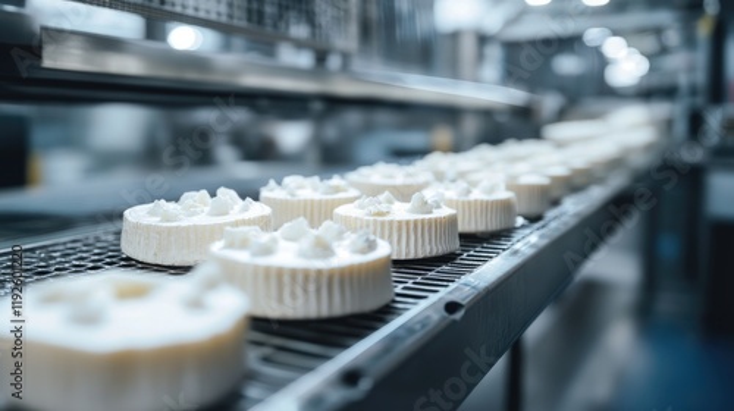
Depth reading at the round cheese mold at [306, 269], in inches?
22.2 inches.
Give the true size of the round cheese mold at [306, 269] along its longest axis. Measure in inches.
4.3 inches.
